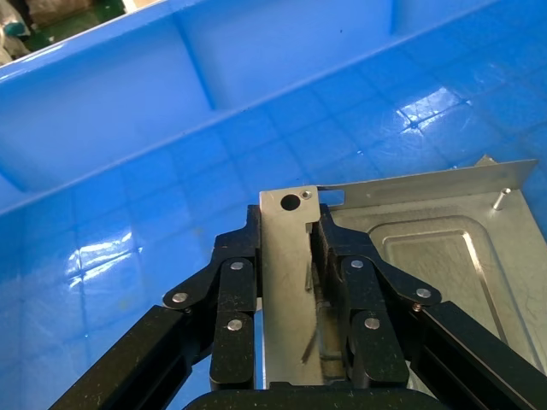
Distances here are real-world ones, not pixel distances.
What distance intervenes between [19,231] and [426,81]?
16.69 inches

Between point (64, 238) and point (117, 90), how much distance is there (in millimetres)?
145

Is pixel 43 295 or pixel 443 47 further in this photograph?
pixel 443 47

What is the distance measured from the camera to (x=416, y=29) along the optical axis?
398mm

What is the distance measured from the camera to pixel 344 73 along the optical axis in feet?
1.288

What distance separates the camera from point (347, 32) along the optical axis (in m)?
0.369

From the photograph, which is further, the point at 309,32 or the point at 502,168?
the point at 309,32

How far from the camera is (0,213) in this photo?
368 mm

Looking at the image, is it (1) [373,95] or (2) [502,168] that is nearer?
(2) [502,168]

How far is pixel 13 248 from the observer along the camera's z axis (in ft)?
1.126

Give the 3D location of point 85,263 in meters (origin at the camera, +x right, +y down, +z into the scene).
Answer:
(-0.165, 0.051, 0.318)

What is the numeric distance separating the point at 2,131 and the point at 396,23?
384mm

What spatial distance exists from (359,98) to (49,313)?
0.339 meters

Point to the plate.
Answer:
(447, 273)

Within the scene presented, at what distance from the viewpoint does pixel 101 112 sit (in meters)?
0.331

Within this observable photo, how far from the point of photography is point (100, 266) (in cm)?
31.4

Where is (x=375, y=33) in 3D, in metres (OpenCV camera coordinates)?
(0.104, -0.175, 0.383)

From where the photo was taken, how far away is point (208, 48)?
32.4 cm
